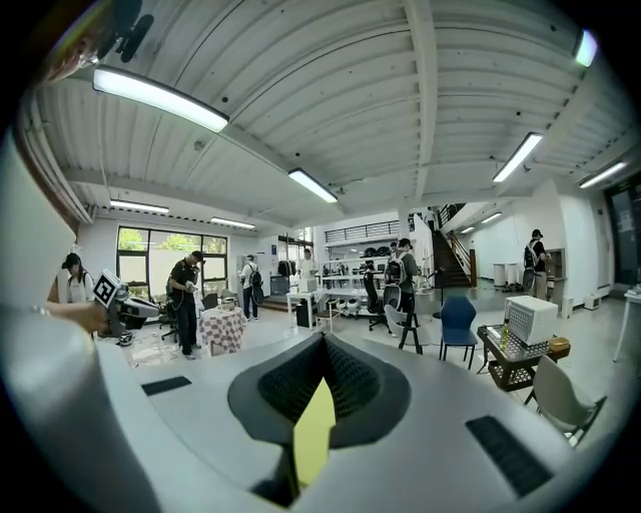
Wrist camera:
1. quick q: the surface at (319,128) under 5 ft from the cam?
Nope.
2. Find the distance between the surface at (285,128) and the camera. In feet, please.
Roughly 6.0 ft.
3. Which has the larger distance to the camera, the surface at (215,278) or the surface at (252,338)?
The surface at (215,278).
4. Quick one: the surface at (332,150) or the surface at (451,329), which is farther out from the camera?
The surface at (332,150).
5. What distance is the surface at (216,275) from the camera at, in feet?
Roughly 20.5 ft.
